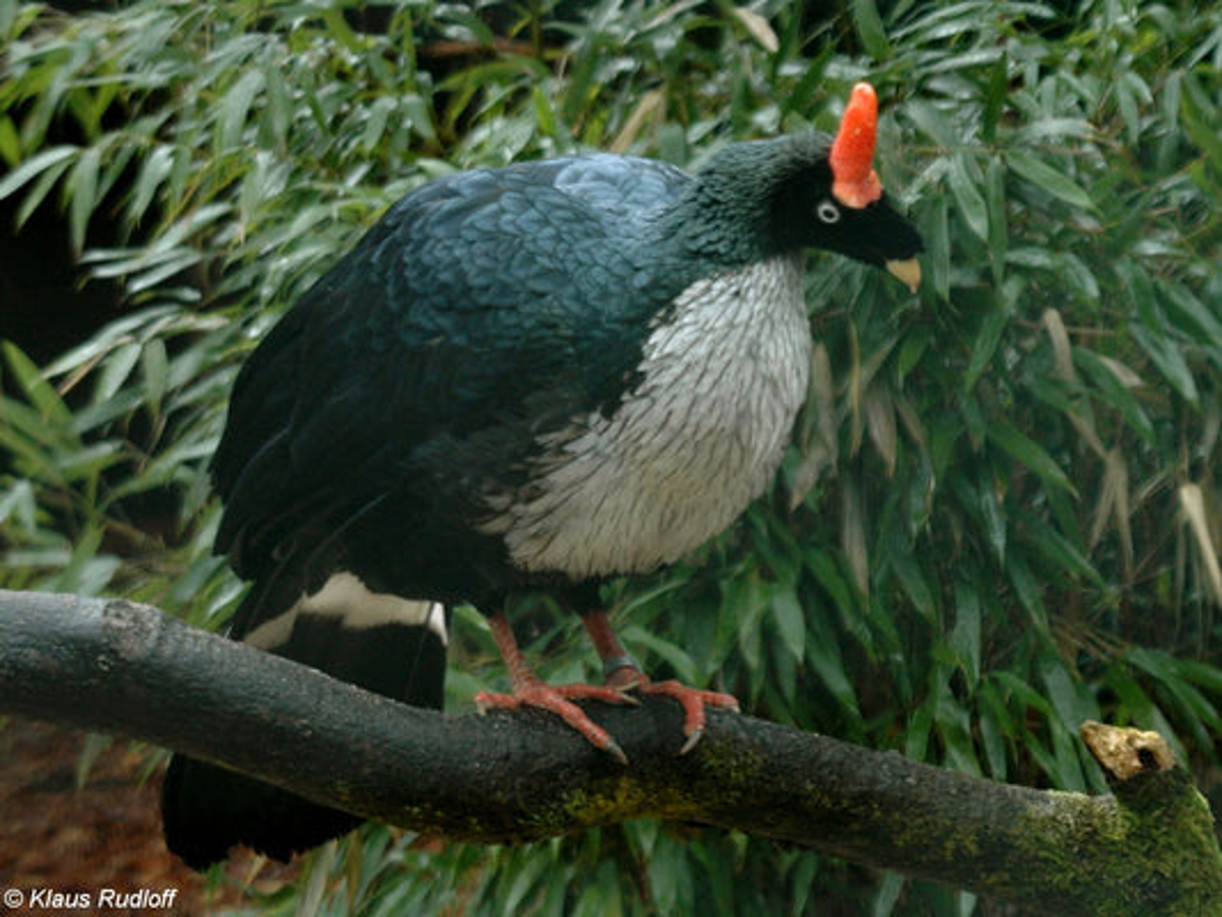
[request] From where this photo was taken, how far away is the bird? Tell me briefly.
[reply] About 140 centimetres.
